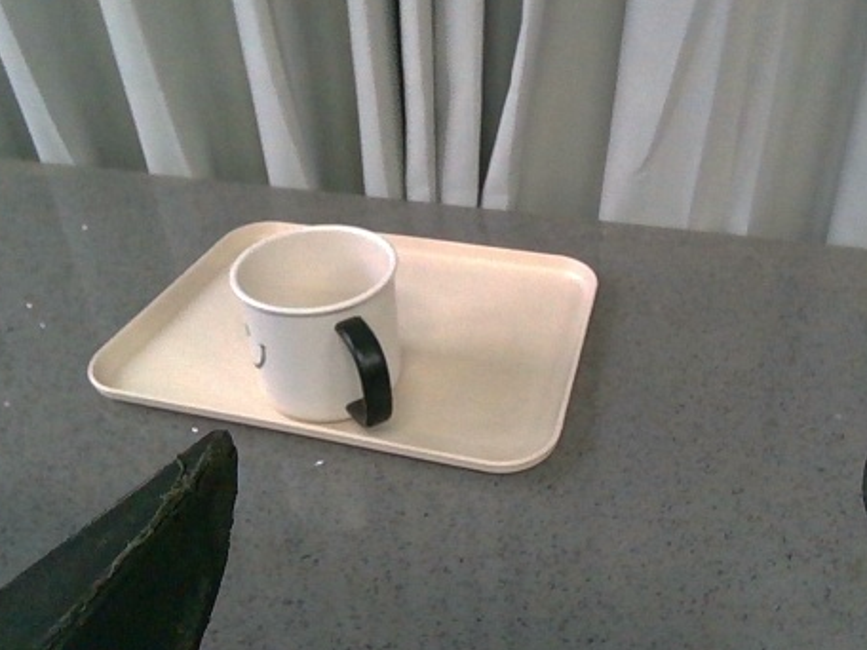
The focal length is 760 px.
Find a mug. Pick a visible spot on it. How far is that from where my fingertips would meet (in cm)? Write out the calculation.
Where the fingertips would meet: pixel (548, 456), depth ≈ 10.0 cm
Mug: pixel (312, 287), depth ≈ 47.4 cm
Forward = object depth − fingertip depth = 47.4 − 10.0 = 37.4 cm
Right of the fingertips ≈ -11.8 cm
Down from the fingertips ≈ -2.2 cm
Total distance = √(forward² + right² + down²) = √(37.4² + (-11.8)² + (-2.2)²) = 39.3 cm
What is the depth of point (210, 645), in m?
0.333
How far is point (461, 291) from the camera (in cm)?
57.6
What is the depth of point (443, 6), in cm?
59.5
